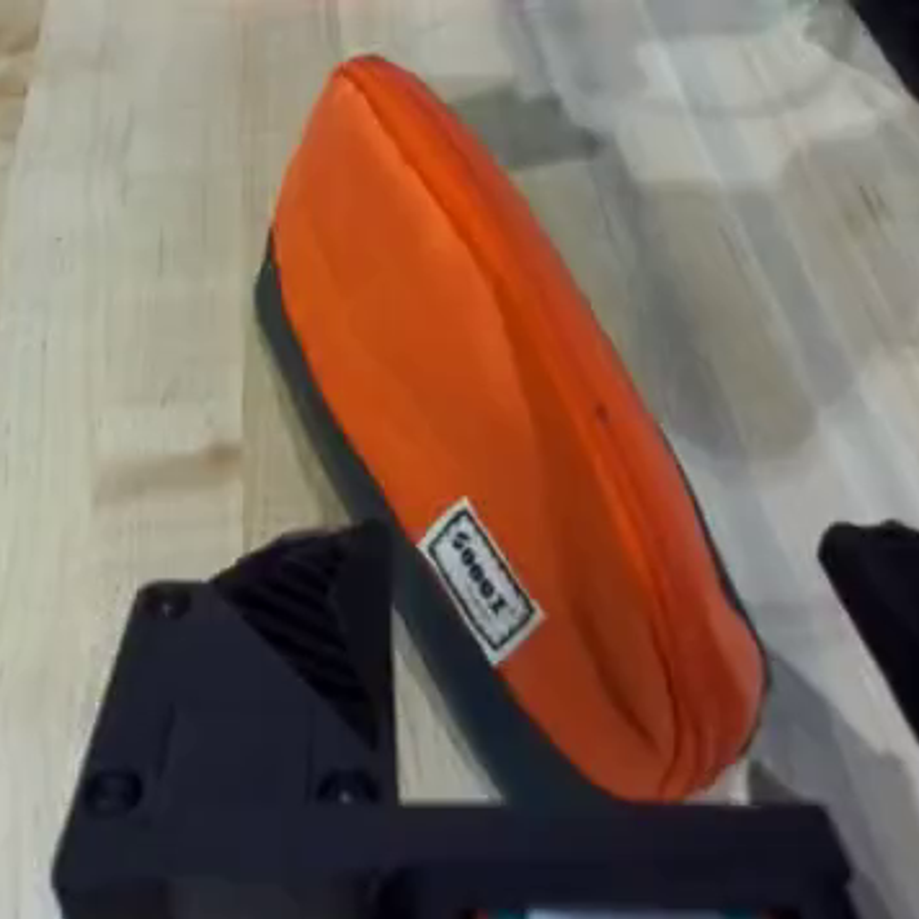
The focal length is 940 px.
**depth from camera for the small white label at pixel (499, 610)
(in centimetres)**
~22.6 cm

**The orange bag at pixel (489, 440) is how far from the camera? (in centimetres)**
~21.6 cm

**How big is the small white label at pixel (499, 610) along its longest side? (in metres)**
~0.036 m

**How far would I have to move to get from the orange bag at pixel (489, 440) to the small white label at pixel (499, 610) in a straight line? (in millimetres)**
~42 mm

